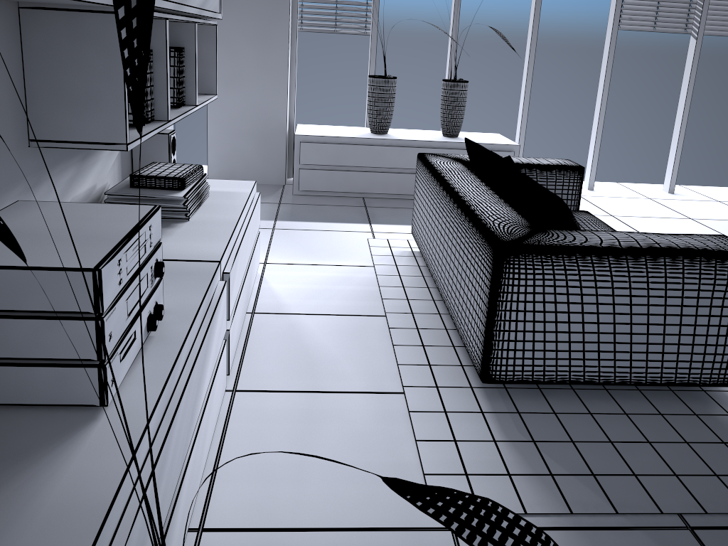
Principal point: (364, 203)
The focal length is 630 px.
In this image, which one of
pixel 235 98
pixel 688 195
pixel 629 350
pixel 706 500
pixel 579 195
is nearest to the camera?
pixel 706 500

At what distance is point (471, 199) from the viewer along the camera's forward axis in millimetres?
2488

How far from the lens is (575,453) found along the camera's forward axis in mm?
1833

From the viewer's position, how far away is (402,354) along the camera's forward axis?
236 centimetres

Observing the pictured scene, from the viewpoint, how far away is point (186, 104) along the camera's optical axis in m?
2.88

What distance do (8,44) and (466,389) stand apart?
1.74m

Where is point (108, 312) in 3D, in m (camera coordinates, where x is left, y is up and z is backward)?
(0.46, -0.20, -1.13)

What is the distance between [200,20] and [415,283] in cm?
160

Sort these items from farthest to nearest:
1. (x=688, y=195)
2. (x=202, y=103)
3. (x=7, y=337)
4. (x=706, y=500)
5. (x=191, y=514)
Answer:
1. (x=688, y=195)
2. (x=202, y=103)
3. (x=706, y=500)
4. (x=191, y=514)
5. (x=7, y=337)

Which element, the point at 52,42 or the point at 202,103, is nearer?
the point at 52,42

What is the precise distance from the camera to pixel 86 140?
183 centimetres

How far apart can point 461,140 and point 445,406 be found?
295cm

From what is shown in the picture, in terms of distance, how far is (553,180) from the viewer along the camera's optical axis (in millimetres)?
3356

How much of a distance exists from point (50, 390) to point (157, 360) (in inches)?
9.5

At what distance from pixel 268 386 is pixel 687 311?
4.58 feet

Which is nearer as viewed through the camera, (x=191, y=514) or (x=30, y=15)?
(x=191, y=514)

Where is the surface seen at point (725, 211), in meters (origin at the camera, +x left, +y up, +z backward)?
(-2.83, -0.06, -4.91)

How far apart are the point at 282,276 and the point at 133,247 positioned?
5.90 feet

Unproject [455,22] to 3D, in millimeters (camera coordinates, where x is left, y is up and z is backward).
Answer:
(-724, 1434, -4966)

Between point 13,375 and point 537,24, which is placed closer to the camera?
point 13,375

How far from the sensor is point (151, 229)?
4.64ft

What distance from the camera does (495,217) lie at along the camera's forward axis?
2.24m

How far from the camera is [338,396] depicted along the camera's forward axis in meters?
2.06
